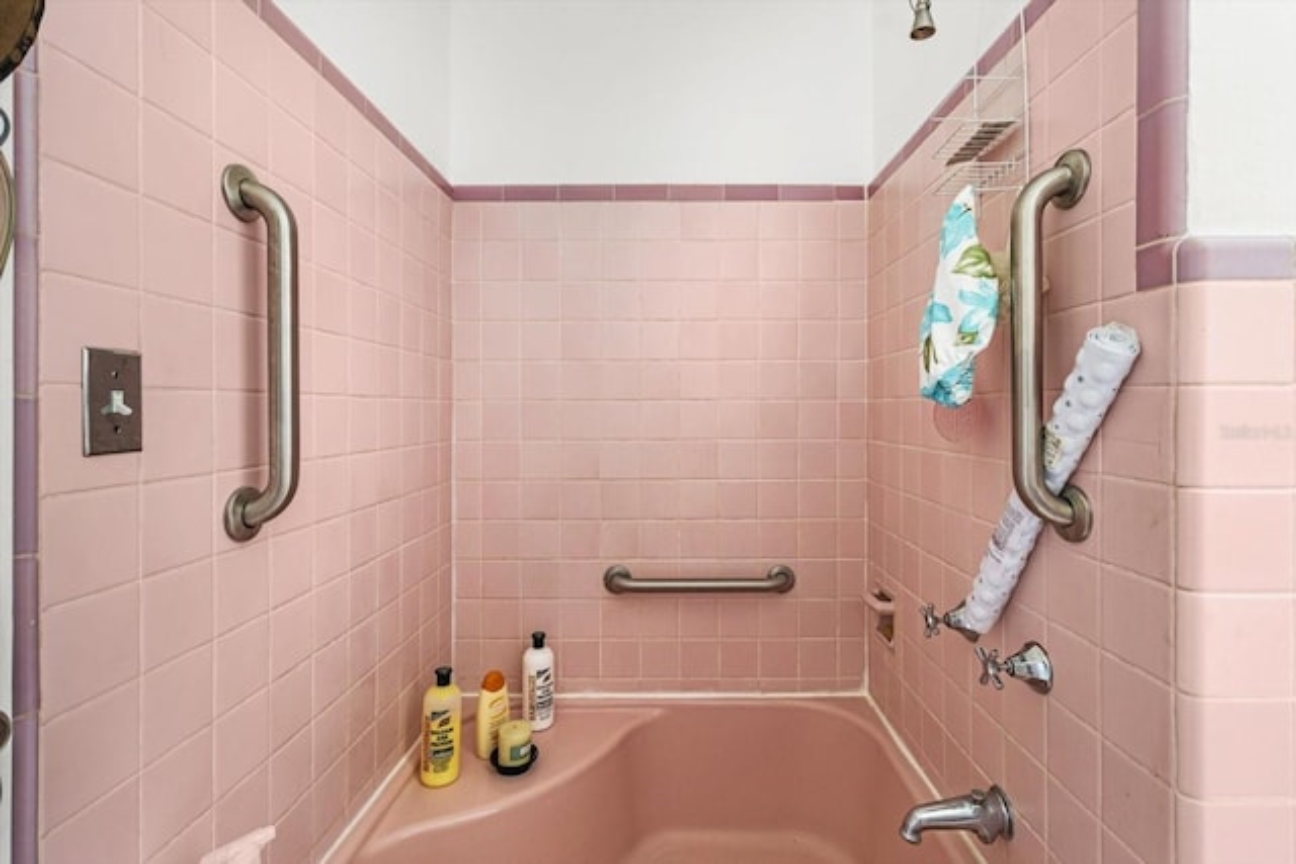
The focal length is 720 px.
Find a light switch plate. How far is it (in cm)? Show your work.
Position in the image: (110, 401)
Edges: (110, 349), (112, 452)
Span in pixels = √((112 - 110)² + (452 - 349)²) = 103 px
Actual span ≈ 10.8 cm
Depth = focal length · actual span / span in pixels = 720 · 10.8 / 103 = 75.5 cm
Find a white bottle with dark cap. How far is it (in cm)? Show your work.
Position in the image: (537, 682)
Edges: (537, 630), (537, 731)
Span in pixels = 731 - 630 = 101 px
Actual span ≈ 21.2 cm
Depth = focal length · actual span / span in pixels = 720 · 21.2 / 101 = 151.1 cm
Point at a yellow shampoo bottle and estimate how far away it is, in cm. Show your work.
Position in the image: (442, 731)
Edges: (438, 786), (446, 666)
Span in pixels = √((446 - 438)² + (786 - 666)²) = 120 px
Actual span ≈ 22.0 cm
Depth = focal length · actual span / span in pixels = 720 · 22.0 / 120 = 132.0 cm
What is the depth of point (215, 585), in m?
0.887
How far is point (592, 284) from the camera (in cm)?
159.5
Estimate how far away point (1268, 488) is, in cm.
72.5
